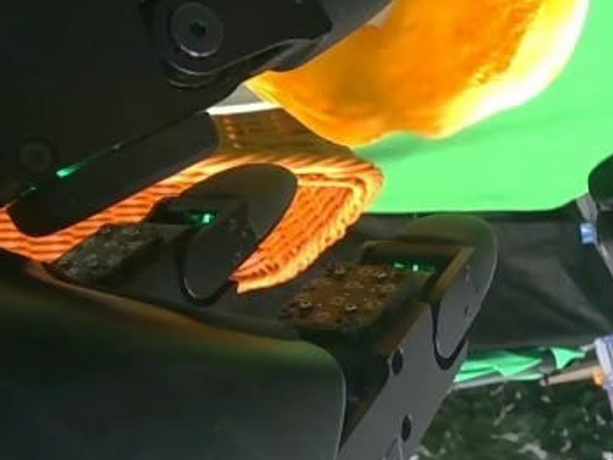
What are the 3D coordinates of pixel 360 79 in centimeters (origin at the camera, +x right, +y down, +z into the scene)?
(1.4, -4.0, 17.8)

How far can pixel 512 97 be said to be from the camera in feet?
0.55

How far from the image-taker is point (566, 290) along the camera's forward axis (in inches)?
41.15

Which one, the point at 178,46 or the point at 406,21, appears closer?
the point at 178,46

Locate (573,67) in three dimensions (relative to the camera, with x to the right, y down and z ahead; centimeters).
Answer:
(16.6, -10.1, 40.8)

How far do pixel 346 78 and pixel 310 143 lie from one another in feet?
0.41

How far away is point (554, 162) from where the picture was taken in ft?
1.79

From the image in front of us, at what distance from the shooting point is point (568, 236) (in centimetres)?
107.3

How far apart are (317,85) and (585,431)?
4345 mm

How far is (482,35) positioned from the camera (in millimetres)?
163

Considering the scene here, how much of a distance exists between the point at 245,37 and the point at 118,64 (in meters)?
0.02

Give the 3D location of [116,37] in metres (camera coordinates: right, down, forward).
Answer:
(-0.021, -0.022, 0.077)

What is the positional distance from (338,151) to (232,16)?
0.23 meters

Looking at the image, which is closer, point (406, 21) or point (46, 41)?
point (46, 41)

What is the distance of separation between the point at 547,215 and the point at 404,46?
972mm

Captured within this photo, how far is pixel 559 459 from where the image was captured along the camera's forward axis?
13.053ft

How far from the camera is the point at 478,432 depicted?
394.9 centimetres

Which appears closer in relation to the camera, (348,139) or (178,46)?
(178,46)

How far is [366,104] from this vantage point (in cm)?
17.9

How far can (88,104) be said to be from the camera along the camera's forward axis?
0.249 feet
